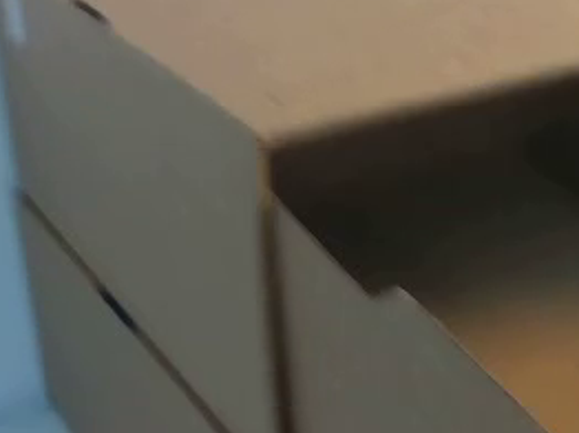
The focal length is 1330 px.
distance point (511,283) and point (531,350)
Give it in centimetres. 4.6 cm
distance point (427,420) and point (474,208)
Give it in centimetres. 26.6 cm
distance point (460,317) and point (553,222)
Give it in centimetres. 8.9 cm
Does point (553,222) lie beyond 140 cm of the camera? no
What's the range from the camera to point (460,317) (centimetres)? 57.1 cm
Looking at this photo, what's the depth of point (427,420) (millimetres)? 390 mm
